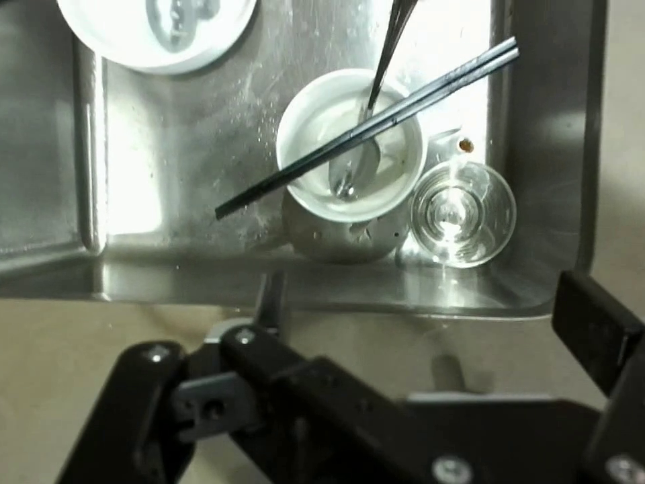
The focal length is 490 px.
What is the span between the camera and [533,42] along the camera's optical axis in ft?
1.164

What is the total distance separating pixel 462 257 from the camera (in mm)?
389

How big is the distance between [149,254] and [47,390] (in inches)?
7.62

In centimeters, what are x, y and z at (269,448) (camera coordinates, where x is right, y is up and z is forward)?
(-1.1, -4.3, 10.3)

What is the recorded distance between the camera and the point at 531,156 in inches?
13.74

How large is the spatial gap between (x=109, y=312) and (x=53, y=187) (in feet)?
0.704

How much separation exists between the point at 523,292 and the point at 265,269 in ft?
0.734

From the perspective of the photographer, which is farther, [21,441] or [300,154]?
[300,154]

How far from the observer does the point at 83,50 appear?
46.8 centimetres

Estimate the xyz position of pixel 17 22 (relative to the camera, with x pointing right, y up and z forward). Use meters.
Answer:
(-0.243, 0.175, 0.400)

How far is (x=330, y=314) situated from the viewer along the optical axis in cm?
26.2

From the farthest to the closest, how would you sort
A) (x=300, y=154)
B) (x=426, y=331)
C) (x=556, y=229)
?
(x=300, y=154), (x=556, y=229), (x=426, y=331)

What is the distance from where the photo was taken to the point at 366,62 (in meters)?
0.437

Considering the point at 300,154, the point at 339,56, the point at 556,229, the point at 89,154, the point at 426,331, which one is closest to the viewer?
the point at 426,331

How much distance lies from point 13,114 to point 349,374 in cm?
40.9

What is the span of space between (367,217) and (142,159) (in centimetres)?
23.6

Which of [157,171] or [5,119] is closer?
[5,119]

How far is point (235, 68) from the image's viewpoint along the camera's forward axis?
1.499 feet

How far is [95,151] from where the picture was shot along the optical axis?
1.562 feet

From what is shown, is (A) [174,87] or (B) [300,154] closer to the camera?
(B) [300,154]

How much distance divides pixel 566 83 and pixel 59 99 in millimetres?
413

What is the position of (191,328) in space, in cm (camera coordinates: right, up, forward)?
(-7.2, -4.8, 27.3)

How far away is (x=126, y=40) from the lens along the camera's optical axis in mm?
419
